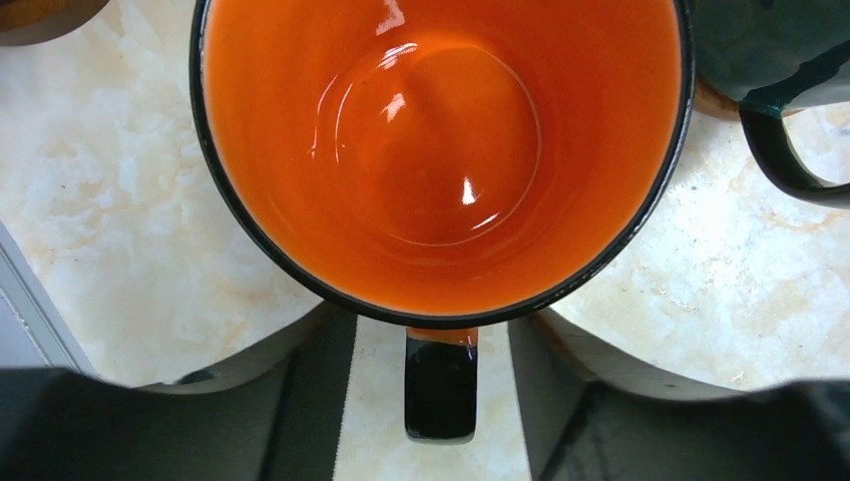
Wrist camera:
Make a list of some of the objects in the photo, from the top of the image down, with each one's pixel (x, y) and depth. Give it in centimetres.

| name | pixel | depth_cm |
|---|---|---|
| dark green mug | [772, 58] | 12.1 |
| orange and black mug | [441, 170] | 15.2 |

